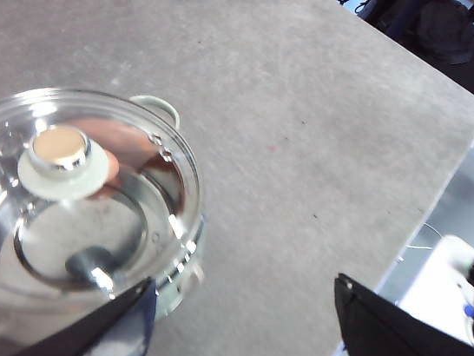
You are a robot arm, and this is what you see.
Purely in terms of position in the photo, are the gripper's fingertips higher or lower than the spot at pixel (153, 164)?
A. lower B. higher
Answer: A
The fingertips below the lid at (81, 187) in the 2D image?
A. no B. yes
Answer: B
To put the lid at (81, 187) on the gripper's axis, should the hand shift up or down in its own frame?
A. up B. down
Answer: B
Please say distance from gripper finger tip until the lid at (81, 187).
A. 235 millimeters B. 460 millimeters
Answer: A
